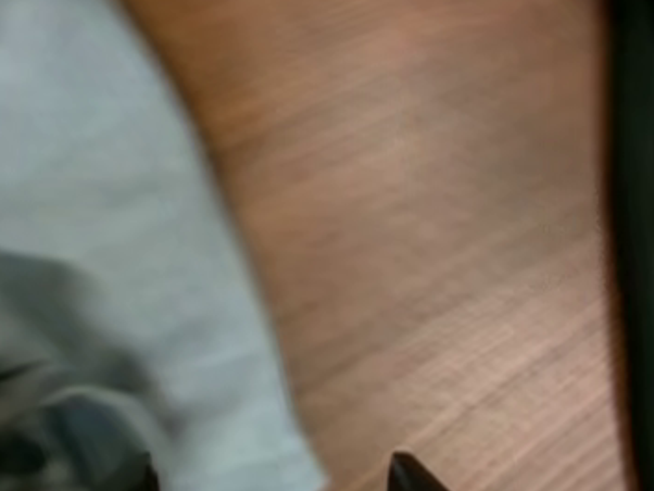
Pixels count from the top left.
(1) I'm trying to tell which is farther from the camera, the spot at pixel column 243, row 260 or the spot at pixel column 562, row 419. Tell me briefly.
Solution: Probably the spot at pixel column 562, row 419.
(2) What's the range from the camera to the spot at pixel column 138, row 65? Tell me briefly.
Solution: About 16.7 centimetres from the camera.
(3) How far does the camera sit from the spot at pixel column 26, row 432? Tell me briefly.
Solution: I'd estimate 14.7 centimetres.
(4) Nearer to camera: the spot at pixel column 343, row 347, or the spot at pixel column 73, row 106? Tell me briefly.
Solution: The spot at pixel column 73, row 106 is nearer.
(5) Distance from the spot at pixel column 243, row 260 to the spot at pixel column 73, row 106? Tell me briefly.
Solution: I get 6.4 centimetres.
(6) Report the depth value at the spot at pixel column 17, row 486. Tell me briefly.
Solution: 14.6 centimetres from the camera.
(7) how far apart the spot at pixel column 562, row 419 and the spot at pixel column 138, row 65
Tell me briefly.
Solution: Straight line: 19.9 centimetres.
